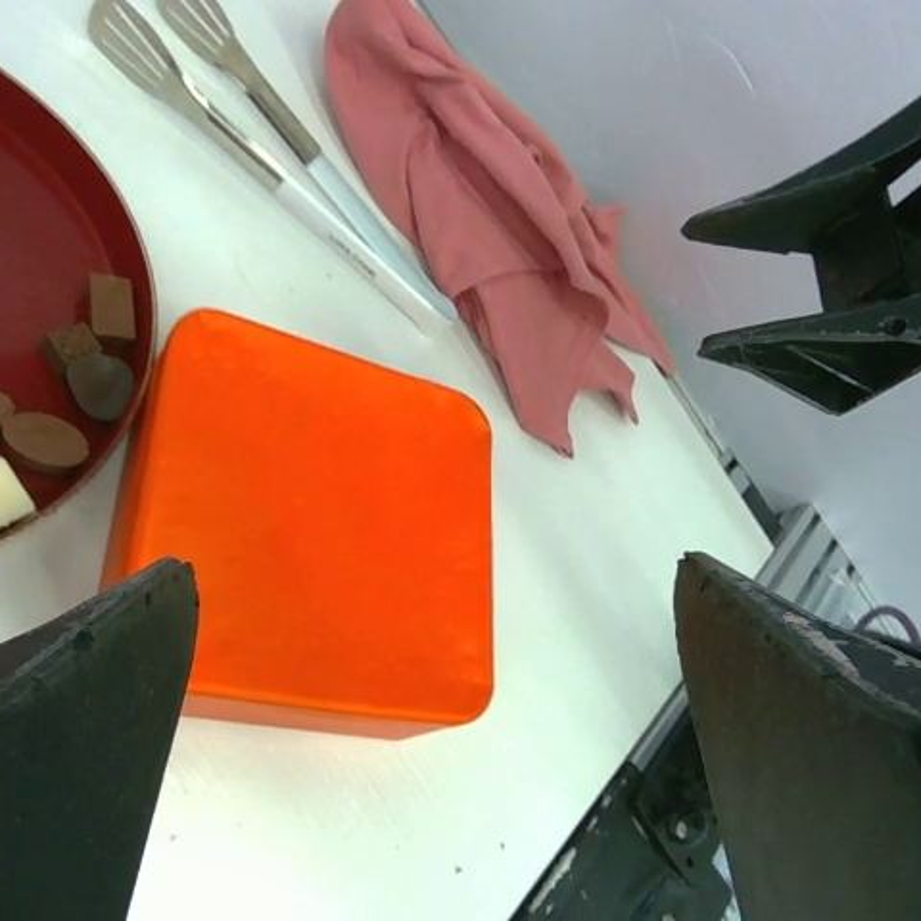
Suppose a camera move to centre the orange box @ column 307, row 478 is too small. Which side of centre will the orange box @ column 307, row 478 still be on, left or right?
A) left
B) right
A
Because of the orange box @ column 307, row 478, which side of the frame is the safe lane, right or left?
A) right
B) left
A
